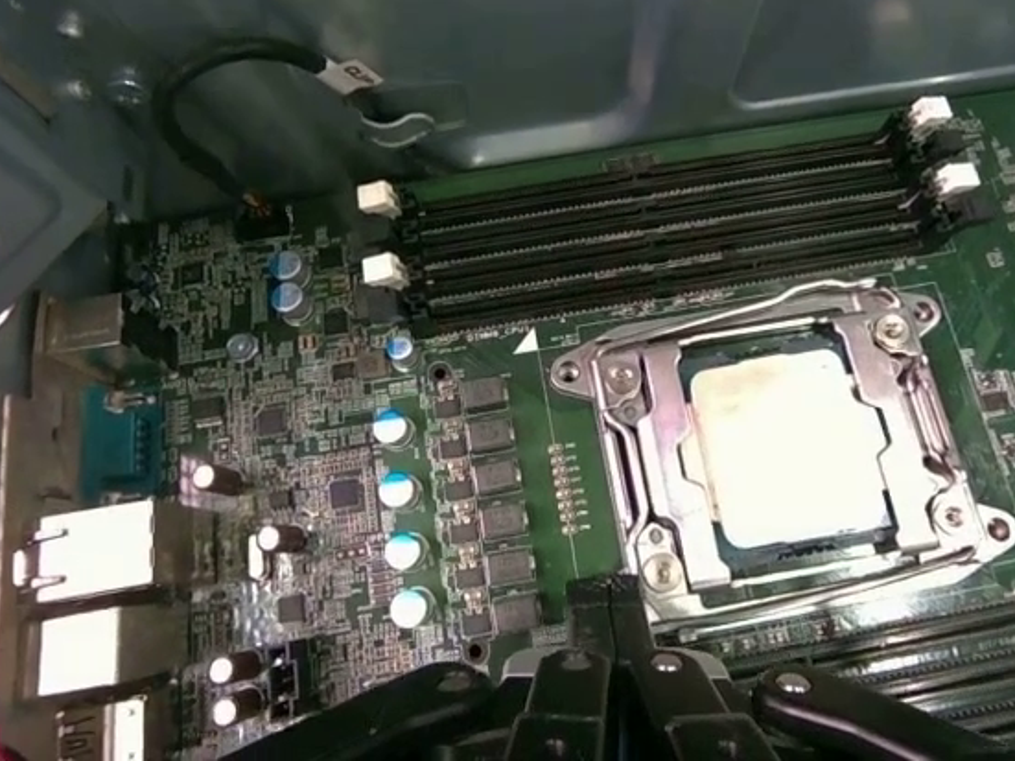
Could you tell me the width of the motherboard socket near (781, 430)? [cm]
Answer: 8.4
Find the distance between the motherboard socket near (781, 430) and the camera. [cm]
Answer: 17.3
